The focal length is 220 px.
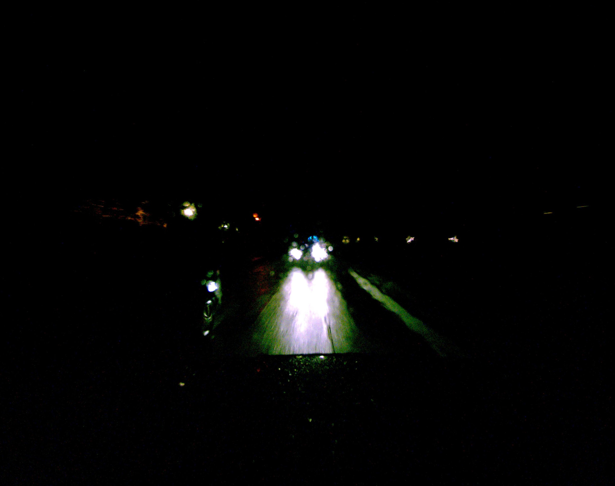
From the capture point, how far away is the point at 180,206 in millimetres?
69540

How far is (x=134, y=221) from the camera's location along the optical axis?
20509 millimetres

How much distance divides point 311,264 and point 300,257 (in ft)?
2.81

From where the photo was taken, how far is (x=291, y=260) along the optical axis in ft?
66.7

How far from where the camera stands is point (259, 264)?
17253mm

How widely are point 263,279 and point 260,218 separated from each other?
65.4 ft

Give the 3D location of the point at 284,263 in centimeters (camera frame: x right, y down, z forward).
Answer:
(-200, 146, 1760)

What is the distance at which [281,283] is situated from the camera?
8.89 m

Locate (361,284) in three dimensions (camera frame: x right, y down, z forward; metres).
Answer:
(1.89, 1.39, 7.72)

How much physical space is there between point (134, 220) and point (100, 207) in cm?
473

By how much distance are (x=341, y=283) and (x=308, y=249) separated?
19.2 ft

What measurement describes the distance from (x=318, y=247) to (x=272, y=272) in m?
4.02

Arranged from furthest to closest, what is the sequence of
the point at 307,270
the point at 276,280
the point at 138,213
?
the point at 138,213, the point at 307,270, the point at 276,280

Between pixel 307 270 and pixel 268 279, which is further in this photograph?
pixel 307 270

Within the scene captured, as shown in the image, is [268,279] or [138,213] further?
[138,213]

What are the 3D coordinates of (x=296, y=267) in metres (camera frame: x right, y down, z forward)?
(-0.84, 1.48, 14.53)

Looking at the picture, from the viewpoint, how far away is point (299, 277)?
10480 mm

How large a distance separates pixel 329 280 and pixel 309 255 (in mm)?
5657

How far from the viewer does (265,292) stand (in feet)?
24.5

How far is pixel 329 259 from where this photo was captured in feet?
64.1

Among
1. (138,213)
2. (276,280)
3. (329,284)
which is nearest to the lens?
(329,284)

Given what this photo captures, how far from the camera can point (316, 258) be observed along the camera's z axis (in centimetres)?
1491

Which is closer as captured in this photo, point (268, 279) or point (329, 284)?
point (329, 284)
